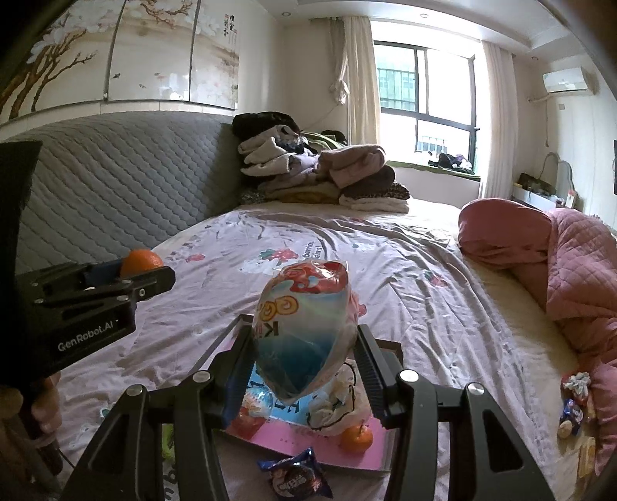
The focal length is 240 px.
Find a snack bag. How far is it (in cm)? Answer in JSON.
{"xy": [305, 320], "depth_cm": 8.7}
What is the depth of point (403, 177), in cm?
246.4
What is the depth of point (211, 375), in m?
0.076
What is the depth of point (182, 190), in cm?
94.2
